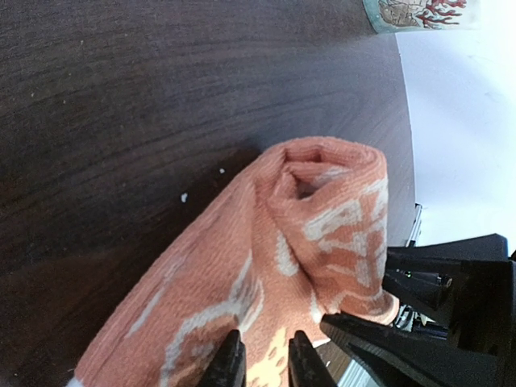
The towel at 287,250: lateral and vertical shift needed to align the TCP?
Options: right by 0.8 cm, down by 2.0 cm | right by 0.8 cm, up by 2.0 cm
Answer: right by 0.8 cm, up by 2.0 cm
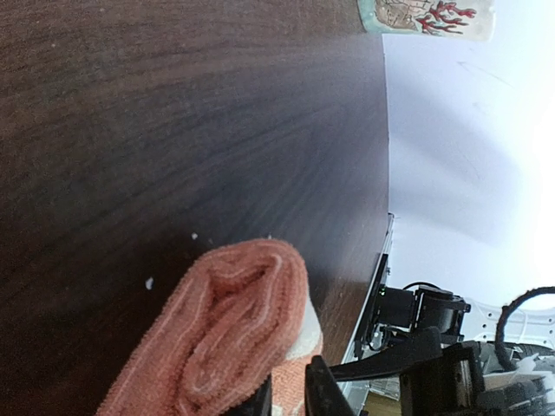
The towel at 238,321: lateral and vertical shift needed to align the TCP?
Options: left by 1.3 cm, down by 3.1 cm | left by 1.3 cm, up by 3.1 cm
Answer: left by 1.3 cm, up by 3.1 cm
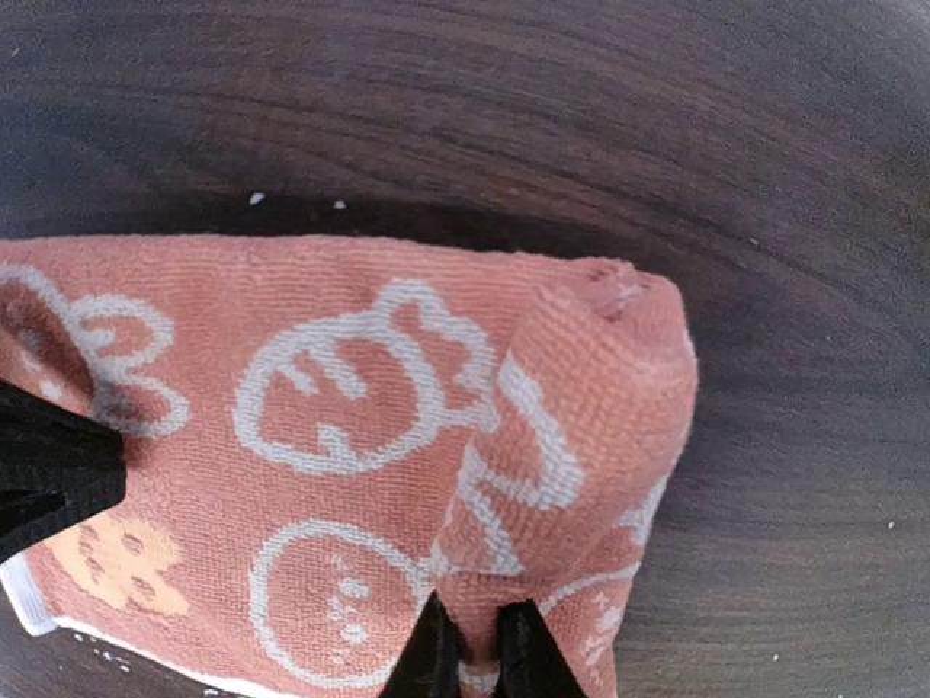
The towel at 366,425: lateral and vertical shift needed to align the TCP?
Options: right by 2.3 cm, up by 3.4 cm | right by 2.3 cm, down by 3.4 cm | left by 2.3 cm, up by 3.4 cm | left by 2.3 cm, down by 3.4 cm
Answer: left by 2.3 cm, up by 3.4 cm
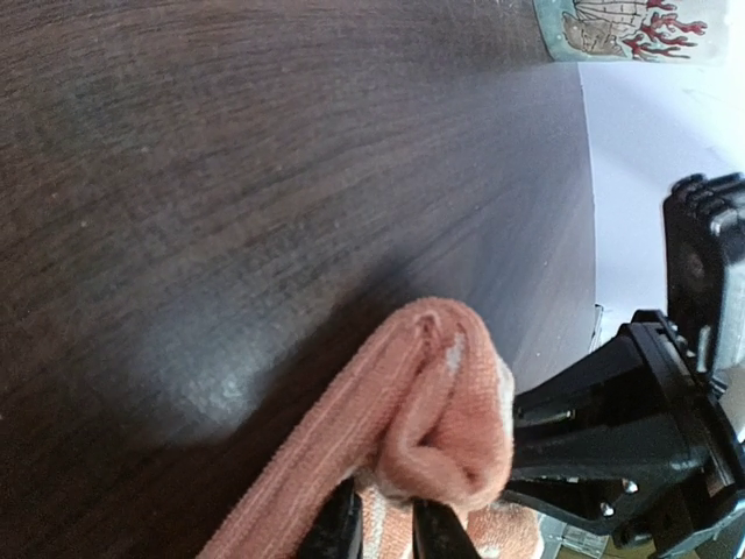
The printed mug at 583,29: lateral and vertical shift needed to align the TCP?
Options: right by 13.5 cm, up by 16.6 cm | right by 13.5 cm, down by 16.6 cm | left by 13.5 cm, up by 16.6 cm | left by 13.5 cm, down by 16.6 cm
Answer: right by 13.5 cm, up by 16.6 cm
